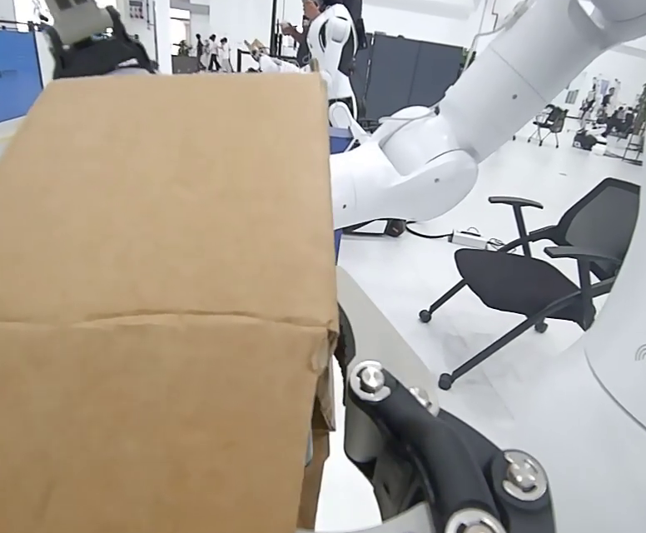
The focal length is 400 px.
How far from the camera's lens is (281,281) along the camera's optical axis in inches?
2.81

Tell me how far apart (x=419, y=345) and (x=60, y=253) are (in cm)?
174.7

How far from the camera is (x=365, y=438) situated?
0.085m

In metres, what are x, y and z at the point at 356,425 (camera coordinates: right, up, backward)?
(0.007, -0.035, -0.085)

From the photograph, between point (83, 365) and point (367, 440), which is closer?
point (83, 365)

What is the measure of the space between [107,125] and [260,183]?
4.3 centimetres

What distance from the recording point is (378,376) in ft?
0.281

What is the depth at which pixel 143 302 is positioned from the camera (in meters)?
0.068

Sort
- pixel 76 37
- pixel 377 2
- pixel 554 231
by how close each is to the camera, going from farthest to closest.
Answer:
pixel 377 2, pixel 554 231, pixel 76 37

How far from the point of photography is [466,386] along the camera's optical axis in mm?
1539

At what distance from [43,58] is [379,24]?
495.9cm

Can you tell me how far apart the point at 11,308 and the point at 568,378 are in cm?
38.1

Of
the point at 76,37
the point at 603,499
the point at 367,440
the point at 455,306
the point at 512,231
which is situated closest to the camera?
the point at 367,440

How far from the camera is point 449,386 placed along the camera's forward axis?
1.496m

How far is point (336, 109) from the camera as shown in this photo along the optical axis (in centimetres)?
247.1

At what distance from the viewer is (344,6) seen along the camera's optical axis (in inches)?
90.11

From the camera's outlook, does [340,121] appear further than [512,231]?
No

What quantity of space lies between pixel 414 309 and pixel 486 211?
2013mm

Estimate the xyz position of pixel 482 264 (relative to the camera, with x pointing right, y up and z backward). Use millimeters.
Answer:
(631, 8, -1572)

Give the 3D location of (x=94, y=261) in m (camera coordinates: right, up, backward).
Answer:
(-0.042, 0.001, -0.073)

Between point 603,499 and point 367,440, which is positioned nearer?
point 367,440

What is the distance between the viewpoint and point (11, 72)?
3.958 metres

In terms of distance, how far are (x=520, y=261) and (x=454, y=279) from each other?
0.714m
